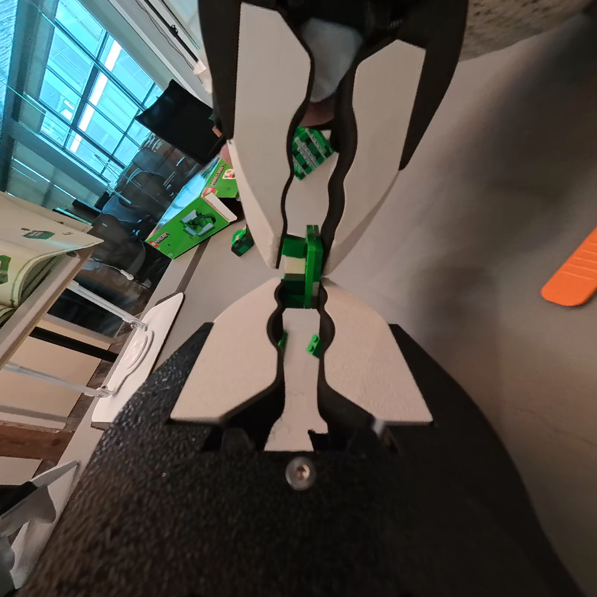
> depth from camera for the spot at pixel (x=57, y=63)
Give it in metres.
3.695
> Distance of the spot at pixel (x=71, y=492) from the lens in metres?
0.342
> Which of these two is further from the camera: the spot at pixel (x=181, y=463), the spot at pixel (x=27, y=433)?
spot at pixel (x=27, y=433)
> Along the camera's depth axis, how much farther is the spot at pixel (x=80, y=18) than the spot at pixel (x=270, y=270) in metres?
2.932
> For this image, determine the depth of the spot at pixel (x=478, y=445). Give it in metres.
0.058
> Distance, the spot at pixel (x=478, y=445) to the spot at pixel (x=270, y=270) in metres?
0.279
